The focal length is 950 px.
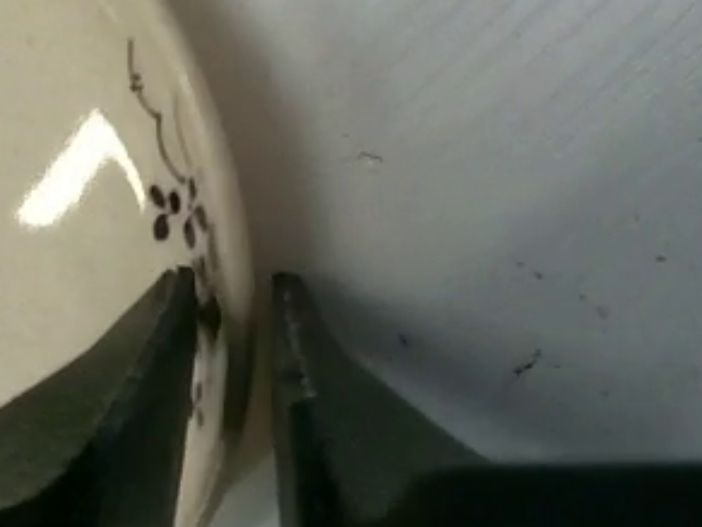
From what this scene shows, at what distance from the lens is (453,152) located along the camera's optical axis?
0.129m

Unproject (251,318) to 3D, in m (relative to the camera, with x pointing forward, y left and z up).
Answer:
(0.145, 0.016, -0.008)

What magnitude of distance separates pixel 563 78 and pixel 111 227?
78mm

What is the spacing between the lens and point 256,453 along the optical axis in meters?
0.160

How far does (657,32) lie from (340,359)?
0.178 feet

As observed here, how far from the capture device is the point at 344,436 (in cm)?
8.5

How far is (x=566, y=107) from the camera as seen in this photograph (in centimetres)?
12.1

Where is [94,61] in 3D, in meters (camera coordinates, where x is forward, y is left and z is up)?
(0.148, 0.041, 0.033)

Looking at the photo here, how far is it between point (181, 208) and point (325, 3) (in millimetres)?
40

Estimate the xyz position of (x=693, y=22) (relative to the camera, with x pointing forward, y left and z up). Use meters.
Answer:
(0.111, -0.040, 0.028)

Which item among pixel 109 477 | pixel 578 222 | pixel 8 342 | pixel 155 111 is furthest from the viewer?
pixel 8 342

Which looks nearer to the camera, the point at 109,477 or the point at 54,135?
the point at 109,477

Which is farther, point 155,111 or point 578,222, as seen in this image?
point 155,111

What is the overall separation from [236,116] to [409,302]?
0.038 m

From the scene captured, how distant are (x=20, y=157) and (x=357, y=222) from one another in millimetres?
64

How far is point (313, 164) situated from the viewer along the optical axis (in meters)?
0.139

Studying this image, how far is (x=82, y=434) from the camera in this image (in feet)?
0.274

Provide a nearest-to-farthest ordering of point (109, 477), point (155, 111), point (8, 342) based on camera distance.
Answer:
1. point (109, 477)
2. point (155, 111)
3. point (8, 342)

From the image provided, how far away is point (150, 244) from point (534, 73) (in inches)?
2.69

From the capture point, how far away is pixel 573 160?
122 millimetres

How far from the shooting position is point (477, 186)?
129 mm

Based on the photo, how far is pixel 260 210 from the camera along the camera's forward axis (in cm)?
14.6
